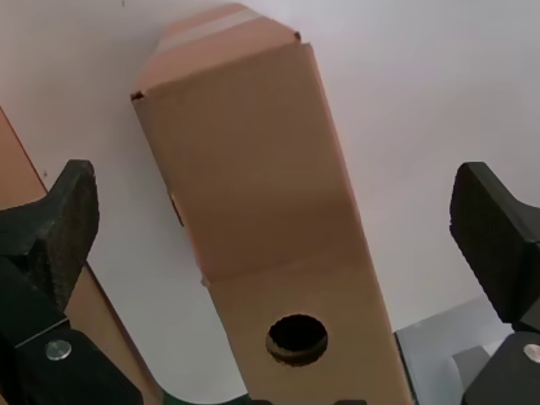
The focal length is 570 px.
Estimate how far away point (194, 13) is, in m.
0.390
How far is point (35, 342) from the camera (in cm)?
8.8
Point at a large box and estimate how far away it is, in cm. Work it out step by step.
Pixel: (231, 105)
Opposite edges: (191, 243), (352, 198)
Apparent span = √((352 − 191)² + (243 − 198)²) = 167 px
Physical span ≈ 5.0 cm
Distance = focal length × physical span ÷ apparent span = 570 × 5.0 ÷ 167 = 17.1 cm
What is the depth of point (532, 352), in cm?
8.3
